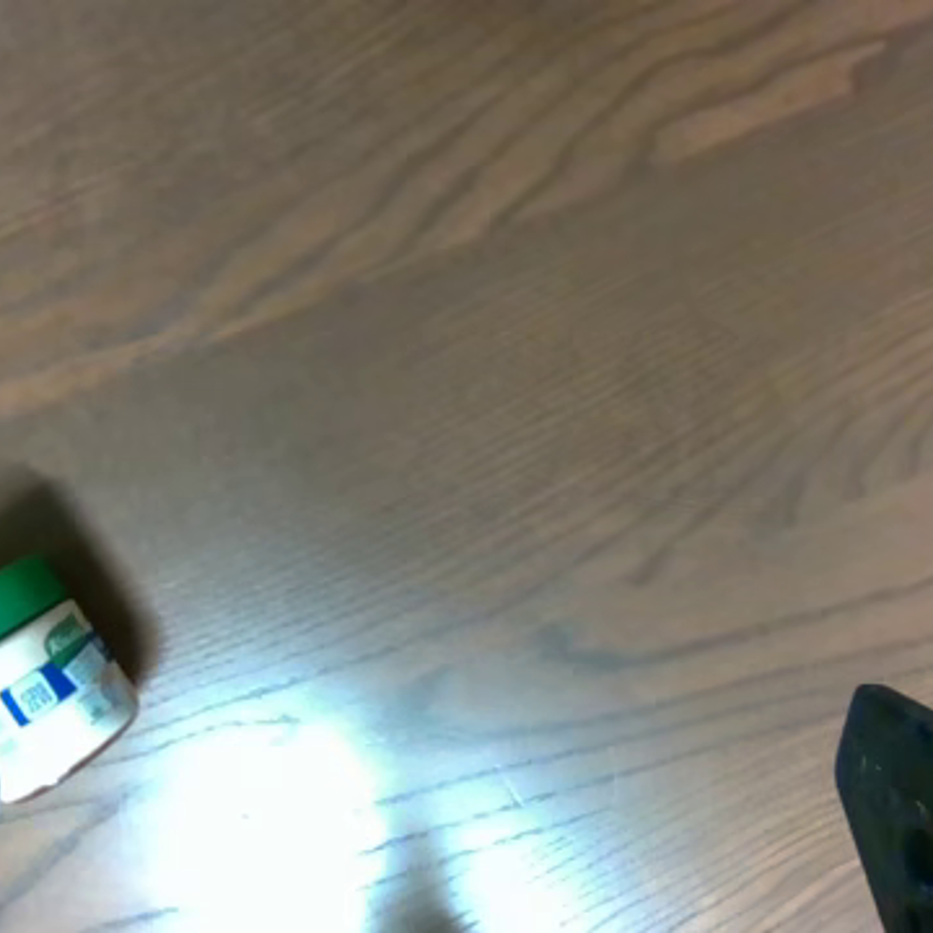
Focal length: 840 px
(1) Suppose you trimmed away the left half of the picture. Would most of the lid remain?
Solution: No
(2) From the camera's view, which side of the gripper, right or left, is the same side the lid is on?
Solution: Left
